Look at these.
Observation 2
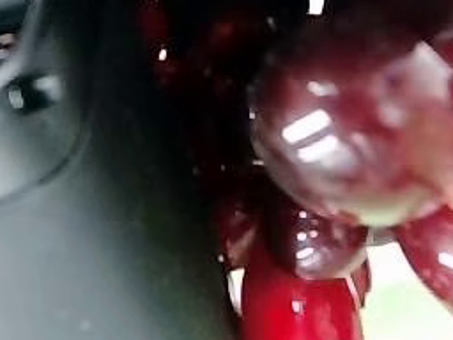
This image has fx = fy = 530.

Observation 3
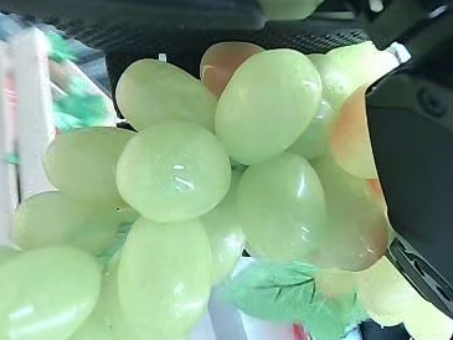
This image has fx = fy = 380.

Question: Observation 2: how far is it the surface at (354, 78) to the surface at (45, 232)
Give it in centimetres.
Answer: 4 cm

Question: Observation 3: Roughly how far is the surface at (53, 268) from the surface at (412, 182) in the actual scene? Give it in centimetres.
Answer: 8 cm

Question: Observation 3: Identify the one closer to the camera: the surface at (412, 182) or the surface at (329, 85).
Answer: the surface at (412, 182)

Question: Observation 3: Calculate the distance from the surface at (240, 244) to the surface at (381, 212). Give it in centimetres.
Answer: 3 cm

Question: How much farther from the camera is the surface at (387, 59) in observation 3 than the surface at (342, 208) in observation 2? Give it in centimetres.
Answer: 4 cm

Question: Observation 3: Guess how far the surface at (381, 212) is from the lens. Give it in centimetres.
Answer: 9 cm

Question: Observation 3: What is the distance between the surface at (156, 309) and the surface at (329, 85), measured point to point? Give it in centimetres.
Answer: 7 cm

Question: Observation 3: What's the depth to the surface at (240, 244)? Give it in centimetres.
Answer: 10 cm

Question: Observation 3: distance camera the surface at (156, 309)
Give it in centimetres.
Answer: 8 cm

